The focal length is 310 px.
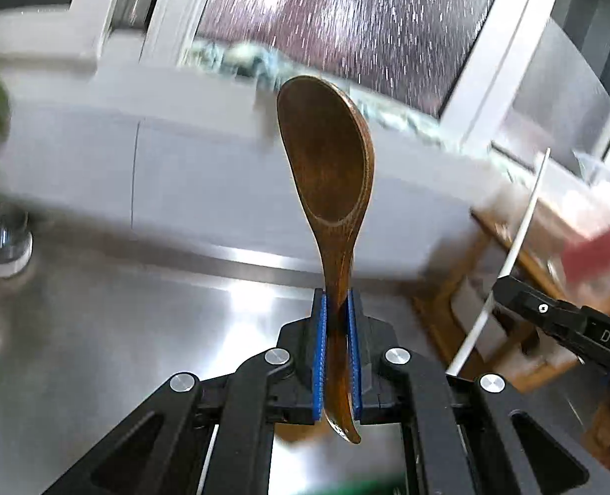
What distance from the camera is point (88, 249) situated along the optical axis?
0.332 m

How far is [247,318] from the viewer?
367mm

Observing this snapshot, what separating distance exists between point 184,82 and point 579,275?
513 millimetres

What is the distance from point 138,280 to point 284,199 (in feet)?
0.699

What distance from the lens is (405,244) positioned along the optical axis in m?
0.440

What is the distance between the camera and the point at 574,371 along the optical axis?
17.39 inches

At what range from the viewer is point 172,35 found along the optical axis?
226 mm

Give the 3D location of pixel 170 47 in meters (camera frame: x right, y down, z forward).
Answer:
(-0.139, -0.190, 0.233)

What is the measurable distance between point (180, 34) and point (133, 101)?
8.4 centimetres

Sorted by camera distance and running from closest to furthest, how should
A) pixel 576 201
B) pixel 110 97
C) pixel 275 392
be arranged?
1. pixel 275 392
2. pixel 110 97
3. pixel 576 201

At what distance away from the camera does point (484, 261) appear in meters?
0.506

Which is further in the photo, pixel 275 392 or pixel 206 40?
pixel 206 40

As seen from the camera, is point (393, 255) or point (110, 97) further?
point (393, 255)

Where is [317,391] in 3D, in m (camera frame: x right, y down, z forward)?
(0.002, 0.035, 0.069)

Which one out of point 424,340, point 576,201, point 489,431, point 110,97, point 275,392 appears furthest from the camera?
point 424,340

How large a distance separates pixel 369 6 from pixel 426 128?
0.554 ft

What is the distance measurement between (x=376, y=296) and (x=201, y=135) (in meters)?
0.342

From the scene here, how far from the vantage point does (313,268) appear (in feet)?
1.377

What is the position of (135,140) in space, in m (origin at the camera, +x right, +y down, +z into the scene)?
(-0.187, -0.110, 0.282)

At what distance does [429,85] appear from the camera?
1.085 ft

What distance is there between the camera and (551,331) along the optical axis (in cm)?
12.1

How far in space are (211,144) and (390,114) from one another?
204 mm

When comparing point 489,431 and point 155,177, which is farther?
point 155,177
